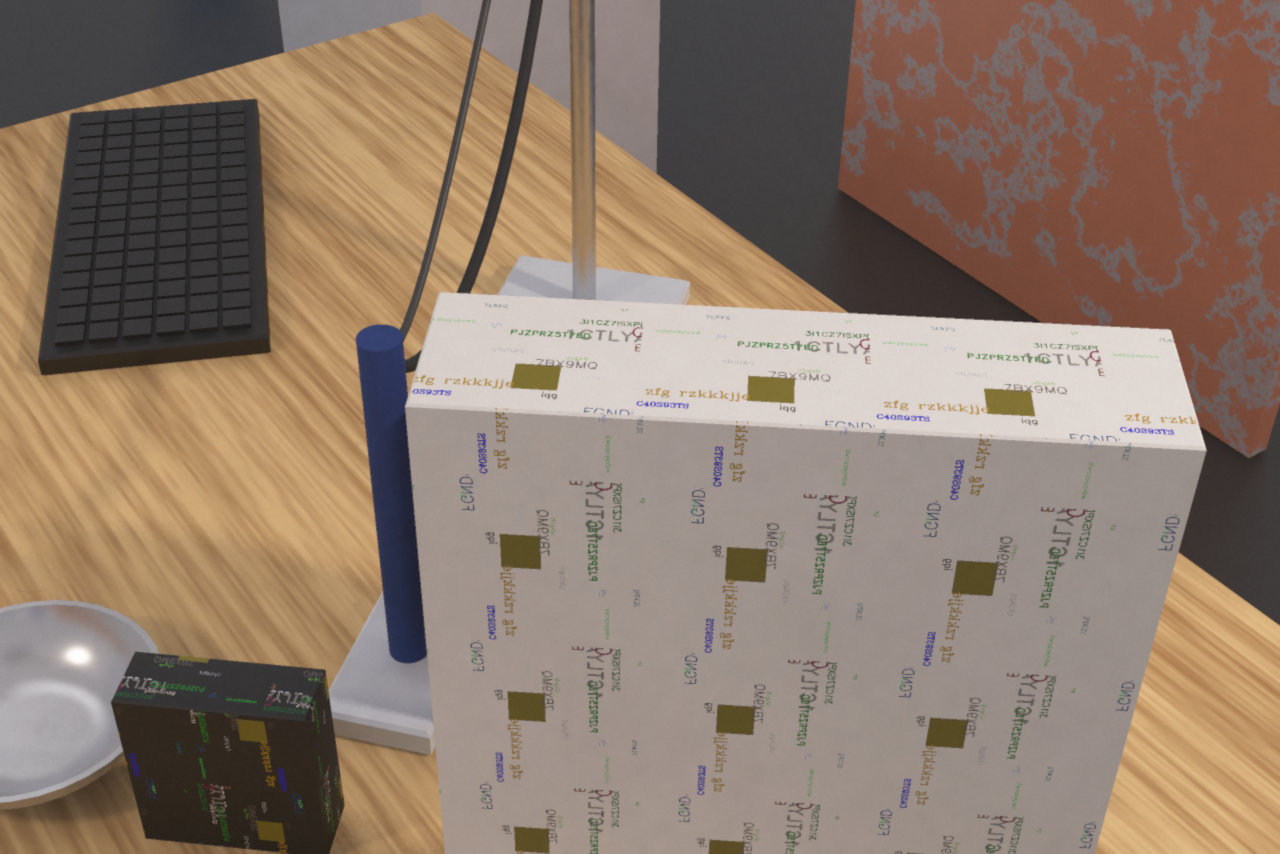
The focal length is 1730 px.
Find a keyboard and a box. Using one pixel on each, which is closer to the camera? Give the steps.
Keyboard: pixel (158, 239), depth ≈ 108.7 cm
Box: pixel (230, 752), depth ≈ 69.4 cm
Comparison: 69.4 < 108.7
Closer to the camera: box
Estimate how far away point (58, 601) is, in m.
0.81
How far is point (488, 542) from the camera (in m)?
0.50
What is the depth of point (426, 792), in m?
0.76
